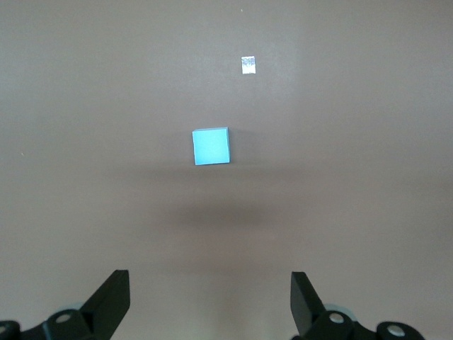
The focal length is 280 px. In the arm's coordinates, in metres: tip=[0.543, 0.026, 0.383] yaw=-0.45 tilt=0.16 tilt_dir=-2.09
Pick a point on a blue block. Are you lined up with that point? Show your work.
Blue block: pixel (211, 144)
Going straight down, the gripper lands at: (224, 161)
Error right in the image ≈ -0.022 m
Error up in the image ≈ 0.030 m
Image right, in the arm's axes = (cos(yaw), sin(yaw)) = (cos(-0.45), sin(-0.45)) = (0.900, -0.435)
Image up, in the arm's axes = (-sin(yaw), cos(yaw)) = (0.435, 0.900)
Move = error right × image right + error up × image up = -0.022 × (0.900, -0.435) + 0.030 × (0.435, 0.900) = (-0.007, 0.037) m
New position = tip + move = (0.543, 0.026) + (-0.007, 0.037) = (0.536, 0.063) m
Length of the move = √((-0.007)² + 0.037²) = 0.038 m
Lined up (within 0.02 m)? 0.038 ≥ 0.02, so no
